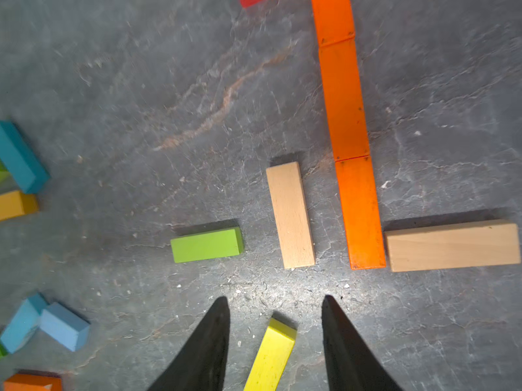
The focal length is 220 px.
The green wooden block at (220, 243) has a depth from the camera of 0.22 m.
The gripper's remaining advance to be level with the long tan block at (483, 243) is 0.07 m.
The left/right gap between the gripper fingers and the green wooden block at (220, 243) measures 0.06 m to the left.
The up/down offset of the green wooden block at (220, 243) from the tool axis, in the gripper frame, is 0.06 m down.
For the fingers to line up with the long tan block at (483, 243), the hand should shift 0.16 m to the right.
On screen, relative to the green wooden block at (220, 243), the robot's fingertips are lower.
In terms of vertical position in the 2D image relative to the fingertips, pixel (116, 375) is further down.
